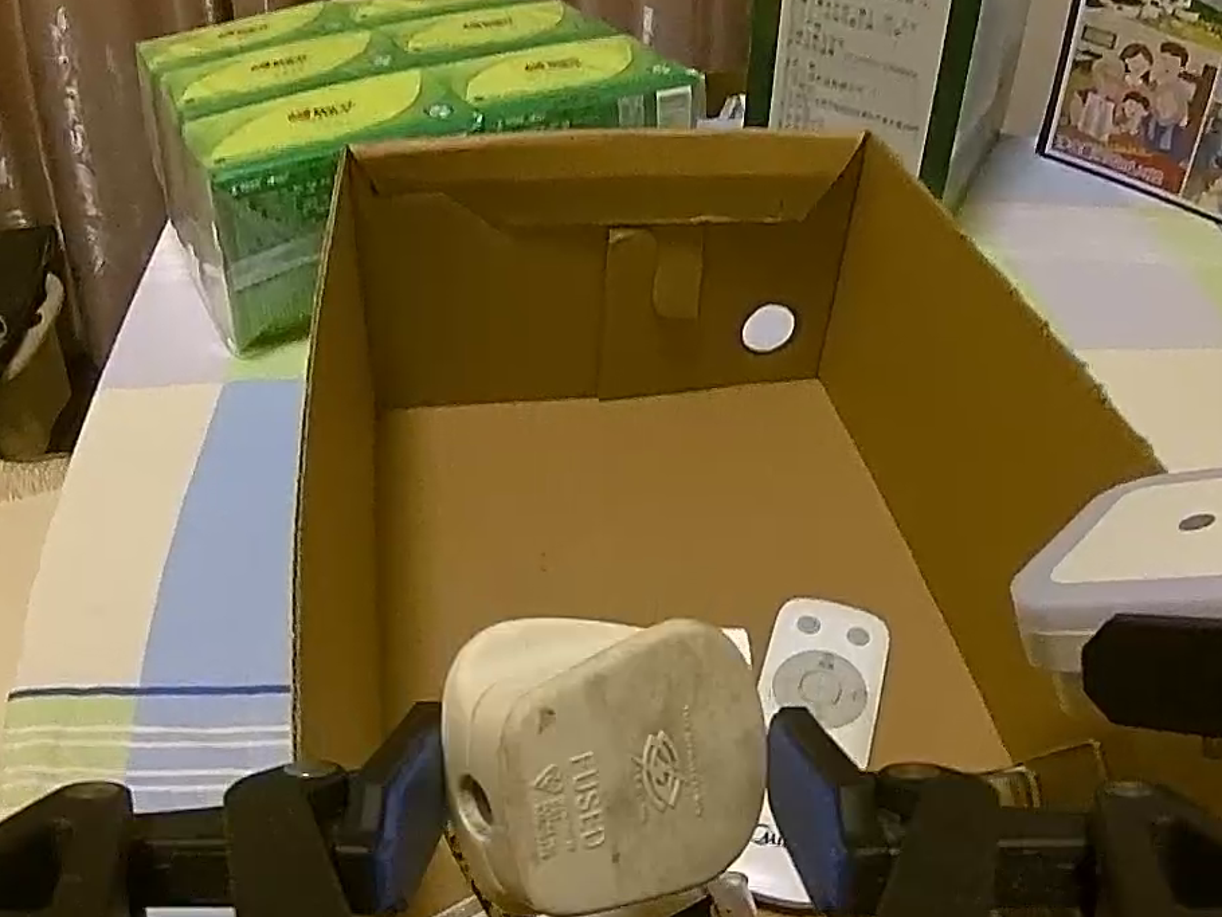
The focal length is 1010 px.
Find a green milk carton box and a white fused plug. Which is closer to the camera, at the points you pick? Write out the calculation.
Green milk carton box: at (892, 6), depth ~ 47.3 cm
White fused plug: at (606, 780), depth ~ 13.4 cm
Compare the depths: 13.4 < 47.3
Closer: white fused plug
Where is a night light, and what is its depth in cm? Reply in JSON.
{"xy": [1197, 559], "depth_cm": 15.1}
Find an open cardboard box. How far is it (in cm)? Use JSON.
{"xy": [979, 341], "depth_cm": 32.1}
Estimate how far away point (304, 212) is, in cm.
42.5
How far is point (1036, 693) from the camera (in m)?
0.301
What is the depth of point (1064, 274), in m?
0.566
